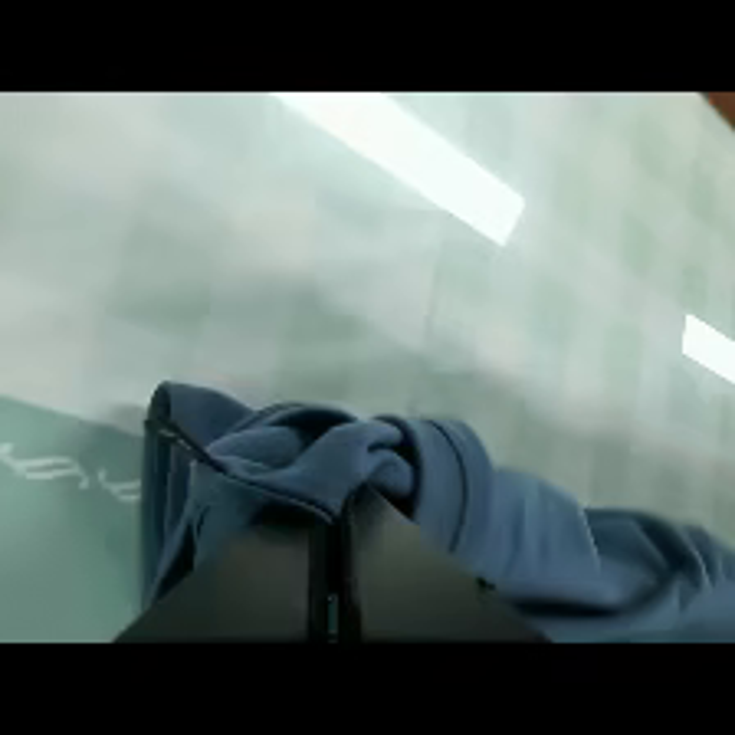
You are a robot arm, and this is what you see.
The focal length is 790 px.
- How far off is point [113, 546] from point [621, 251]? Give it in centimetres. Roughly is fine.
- roughly 37 cm
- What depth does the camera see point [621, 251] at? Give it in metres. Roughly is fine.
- roughly 0.50 m
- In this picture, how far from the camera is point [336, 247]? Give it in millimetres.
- roughly 352 mm
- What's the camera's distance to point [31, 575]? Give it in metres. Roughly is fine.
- roughly 0.26 m
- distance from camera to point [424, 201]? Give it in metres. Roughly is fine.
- roughly 0.39 m
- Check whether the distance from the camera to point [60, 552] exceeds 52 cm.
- no
